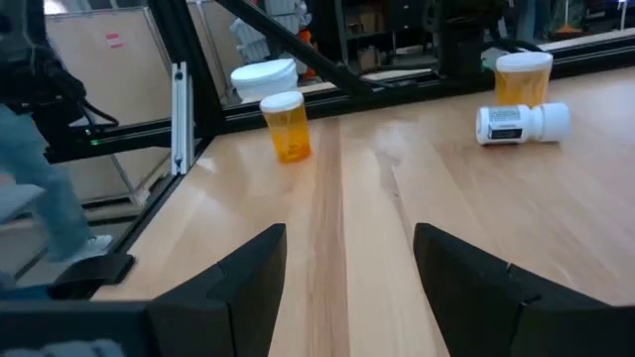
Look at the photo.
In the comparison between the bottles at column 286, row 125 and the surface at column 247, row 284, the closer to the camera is the surface at column 247, row 284.
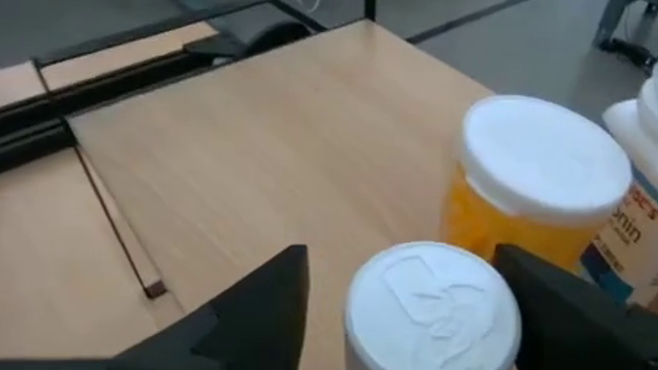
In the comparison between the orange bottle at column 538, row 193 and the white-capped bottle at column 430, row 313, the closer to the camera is the white-capped bottle.
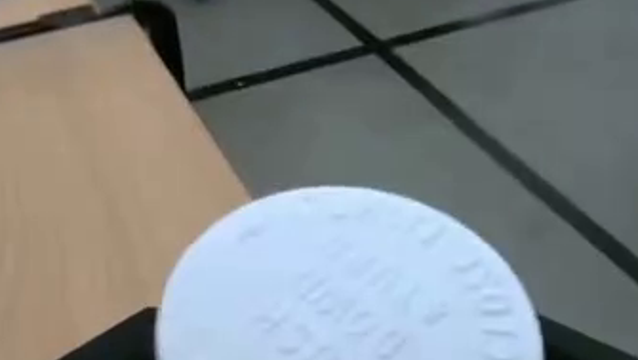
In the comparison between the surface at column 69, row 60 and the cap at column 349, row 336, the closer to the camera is the cap at column 349, row 336.
